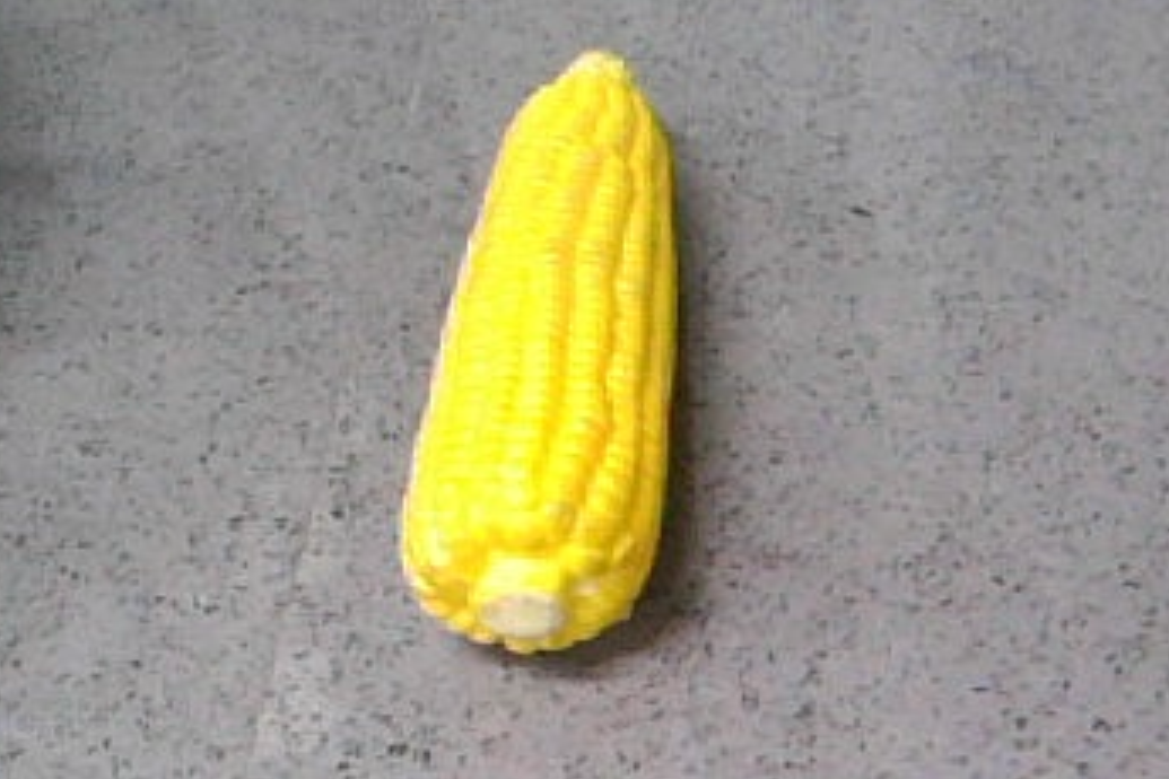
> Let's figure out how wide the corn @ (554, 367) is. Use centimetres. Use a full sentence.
The span of the corn @ (554, 367) from edge to edge is 5.1 centimetres.
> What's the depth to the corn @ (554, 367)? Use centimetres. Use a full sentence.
The corn @ (554, 367) lies at roughly 33.0 centimetres from the camera.
